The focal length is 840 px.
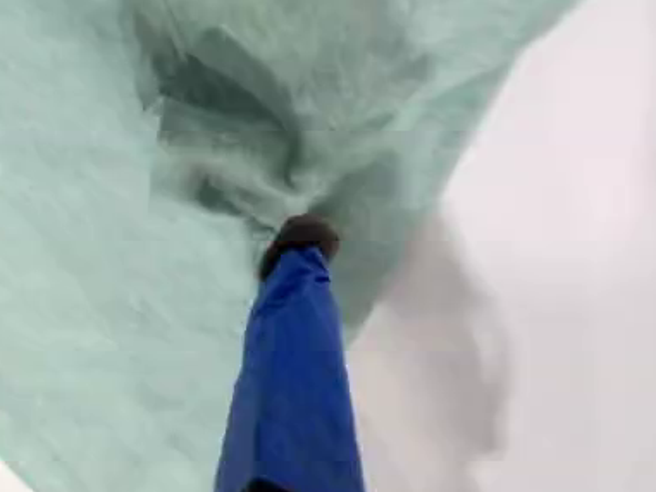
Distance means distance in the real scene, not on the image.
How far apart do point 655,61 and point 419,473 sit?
151 millimetres

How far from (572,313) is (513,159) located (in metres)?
0.050

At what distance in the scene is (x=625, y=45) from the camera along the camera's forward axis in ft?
0.659

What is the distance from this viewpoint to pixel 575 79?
207 millimetres

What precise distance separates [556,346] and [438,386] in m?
0.038

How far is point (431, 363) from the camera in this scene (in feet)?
0.859

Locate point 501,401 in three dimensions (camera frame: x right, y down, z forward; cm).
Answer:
(5.3, 4.8, 26.2)

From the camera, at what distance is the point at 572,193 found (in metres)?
0.223

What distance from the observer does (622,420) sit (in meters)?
0.250

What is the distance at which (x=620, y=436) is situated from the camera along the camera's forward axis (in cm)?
25.2

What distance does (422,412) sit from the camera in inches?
10.69

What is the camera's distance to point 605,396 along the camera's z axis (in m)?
0.249

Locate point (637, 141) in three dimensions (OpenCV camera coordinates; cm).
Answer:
(7.3, -2.4, 21.0)

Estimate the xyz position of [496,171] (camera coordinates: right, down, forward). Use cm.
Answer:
(4.3, -1.9, 22.5)

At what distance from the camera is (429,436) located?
27.5cm

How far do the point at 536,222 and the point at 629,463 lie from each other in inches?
3.20
